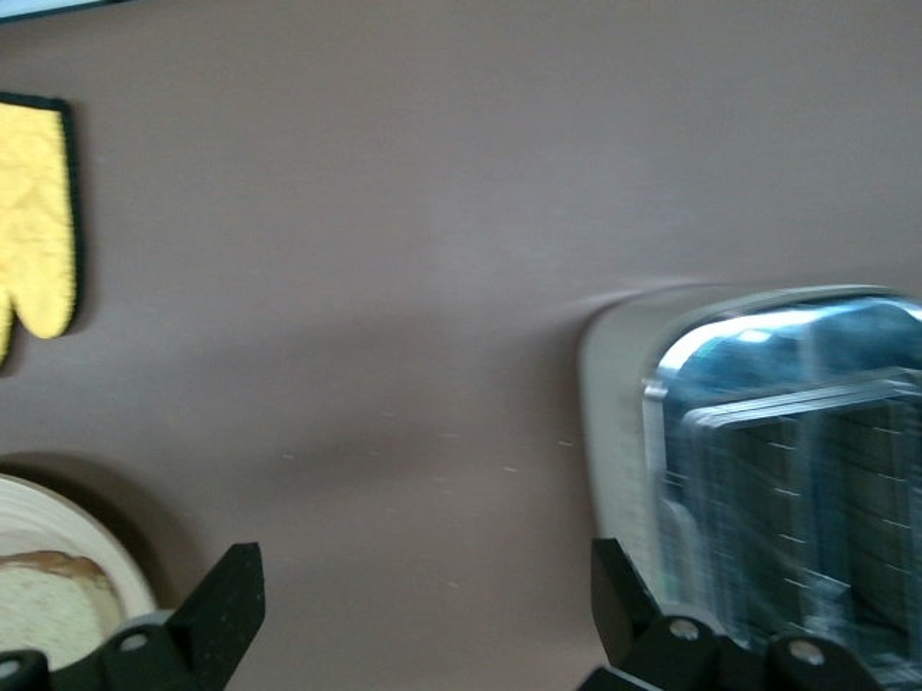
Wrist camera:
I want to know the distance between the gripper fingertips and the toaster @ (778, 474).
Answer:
approximately 206 mm
